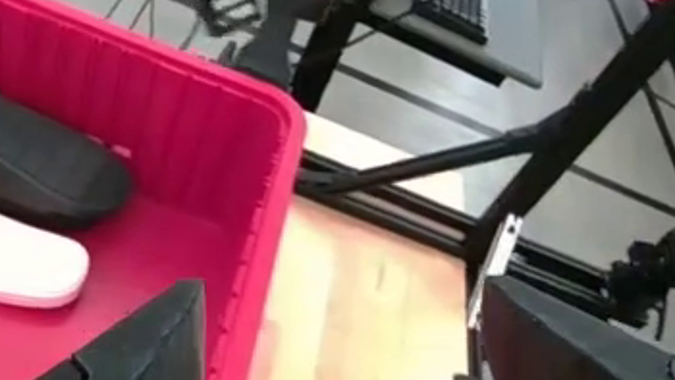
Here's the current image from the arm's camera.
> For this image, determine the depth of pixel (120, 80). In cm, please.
61.2 cm.
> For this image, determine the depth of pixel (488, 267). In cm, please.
81.9 cm.
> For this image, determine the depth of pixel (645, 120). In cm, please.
354.4 cm.
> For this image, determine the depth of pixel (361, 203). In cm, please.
84.7 cm.
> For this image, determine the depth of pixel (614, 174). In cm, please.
300.9 cm.
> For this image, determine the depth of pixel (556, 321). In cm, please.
8.8 cm.
